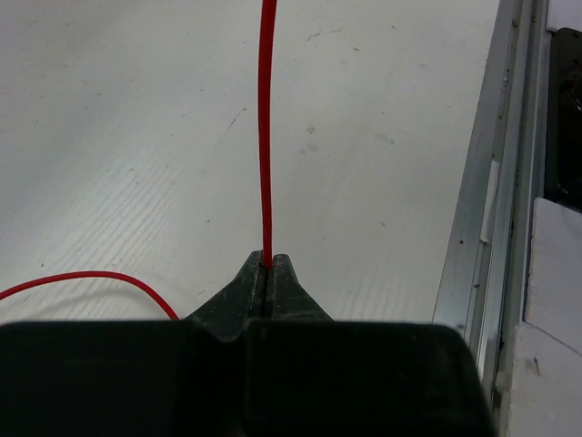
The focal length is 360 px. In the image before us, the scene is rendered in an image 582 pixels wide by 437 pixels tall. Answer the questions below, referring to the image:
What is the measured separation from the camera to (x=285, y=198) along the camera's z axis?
0.22m

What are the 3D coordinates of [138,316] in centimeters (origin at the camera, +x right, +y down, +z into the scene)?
(-7.2, 4.6, 17.5)

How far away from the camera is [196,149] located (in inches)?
8.94

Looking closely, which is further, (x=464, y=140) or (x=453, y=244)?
(x=464, y=140)

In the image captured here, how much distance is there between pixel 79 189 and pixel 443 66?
0.949 feet

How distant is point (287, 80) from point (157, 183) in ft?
0.41

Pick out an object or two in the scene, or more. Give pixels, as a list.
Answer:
- cable [265, 127]

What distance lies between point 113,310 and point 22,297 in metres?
0.04

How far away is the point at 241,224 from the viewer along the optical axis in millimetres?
205

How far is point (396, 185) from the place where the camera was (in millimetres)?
230

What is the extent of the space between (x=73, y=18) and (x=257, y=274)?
284mm

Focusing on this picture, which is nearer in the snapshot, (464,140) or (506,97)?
(464,140)

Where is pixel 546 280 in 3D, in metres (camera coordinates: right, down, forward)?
(0.153, 0.034, 0.207)

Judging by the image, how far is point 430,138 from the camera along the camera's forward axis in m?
0.25

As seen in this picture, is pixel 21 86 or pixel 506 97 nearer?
pixel 21 86

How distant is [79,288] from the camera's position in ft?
0.58

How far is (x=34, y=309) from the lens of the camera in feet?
0.56

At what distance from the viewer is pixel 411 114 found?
0.863 ft
